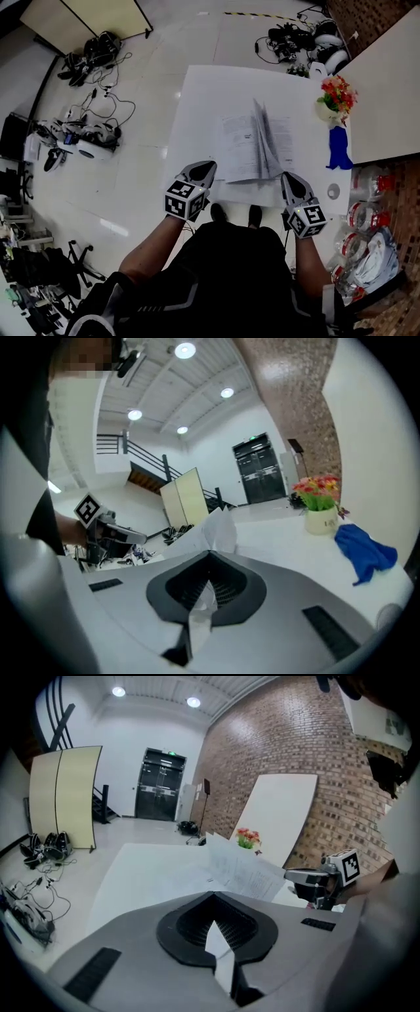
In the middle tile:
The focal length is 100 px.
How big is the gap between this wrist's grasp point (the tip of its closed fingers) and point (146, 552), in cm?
207.9

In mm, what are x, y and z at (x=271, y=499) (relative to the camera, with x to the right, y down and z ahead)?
(3073, -187, 4479)

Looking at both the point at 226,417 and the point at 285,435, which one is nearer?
the point at 285,435

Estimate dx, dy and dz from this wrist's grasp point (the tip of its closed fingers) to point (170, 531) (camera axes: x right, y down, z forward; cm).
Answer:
(-129.2, 89.6, 290.2)

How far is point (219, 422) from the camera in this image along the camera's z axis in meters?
4.852

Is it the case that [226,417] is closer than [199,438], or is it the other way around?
[226,417]

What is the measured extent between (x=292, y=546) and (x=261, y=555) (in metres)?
0.099

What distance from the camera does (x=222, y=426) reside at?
15.810 ft

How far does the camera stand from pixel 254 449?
14.416 feet

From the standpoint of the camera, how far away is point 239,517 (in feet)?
11.362

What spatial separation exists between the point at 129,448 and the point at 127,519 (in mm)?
2855

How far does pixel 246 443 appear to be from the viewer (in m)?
4.506

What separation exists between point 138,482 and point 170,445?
3.210 metres

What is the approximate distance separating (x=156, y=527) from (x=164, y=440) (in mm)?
5074

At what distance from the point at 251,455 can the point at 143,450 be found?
193.18 inches

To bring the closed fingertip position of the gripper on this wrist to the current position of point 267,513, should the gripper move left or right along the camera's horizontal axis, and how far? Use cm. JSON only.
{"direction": "right", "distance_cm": 186.2}

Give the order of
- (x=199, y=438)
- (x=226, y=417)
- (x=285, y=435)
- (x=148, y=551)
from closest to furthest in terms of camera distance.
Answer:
(x=148, y=551), (x=285, y=435), (x=226, y=417), (x=199, y=438)

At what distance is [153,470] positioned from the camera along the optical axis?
407.5 cm

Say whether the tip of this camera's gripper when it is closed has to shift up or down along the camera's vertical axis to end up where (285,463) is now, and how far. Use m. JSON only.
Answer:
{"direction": "up", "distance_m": 1.557}

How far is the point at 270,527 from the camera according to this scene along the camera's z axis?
1.309 ft

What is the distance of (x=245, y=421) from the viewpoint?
13.618ft

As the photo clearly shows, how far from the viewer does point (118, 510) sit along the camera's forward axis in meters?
3.018

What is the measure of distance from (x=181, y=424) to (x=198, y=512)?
6.064m

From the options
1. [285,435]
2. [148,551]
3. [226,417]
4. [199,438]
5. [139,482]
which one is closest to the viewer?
[148,551]

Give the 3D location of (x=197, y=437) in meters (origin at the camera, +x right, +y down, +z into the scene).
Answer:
(-0.859, -4.344, 5.805)

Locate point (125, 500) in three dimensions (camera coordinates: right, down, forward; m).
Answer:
(-3.480, -0.099, 3.325)

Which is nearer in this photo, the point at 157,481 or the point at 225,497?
the point at 157,481
